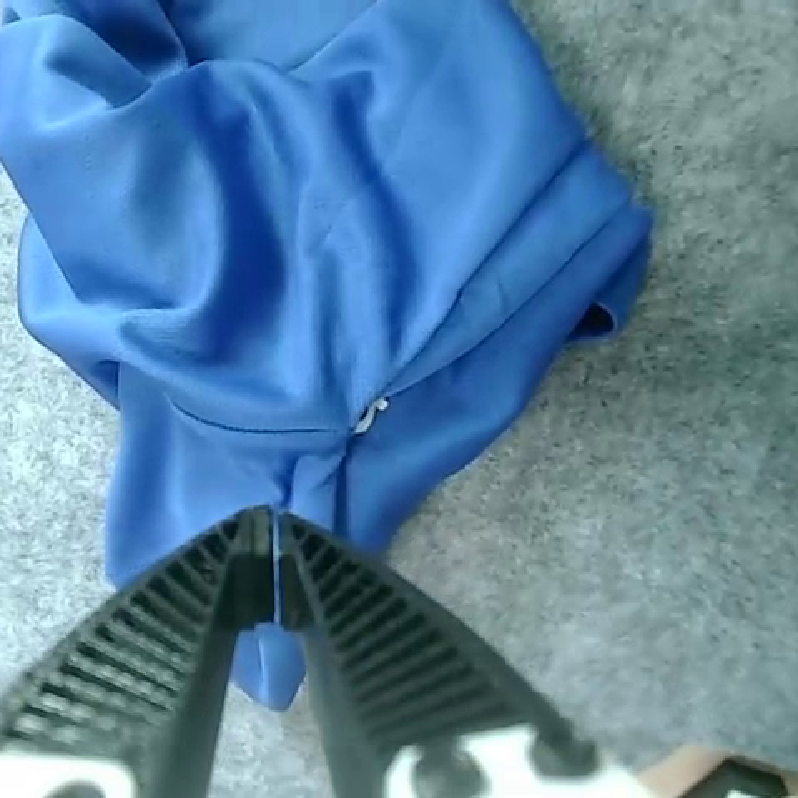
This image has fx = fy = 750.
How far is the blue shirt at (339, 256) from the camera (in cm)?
19.7
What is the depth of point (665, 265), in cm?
19.6
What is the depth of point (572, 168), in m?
0.176
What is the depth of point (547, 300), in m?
0.179
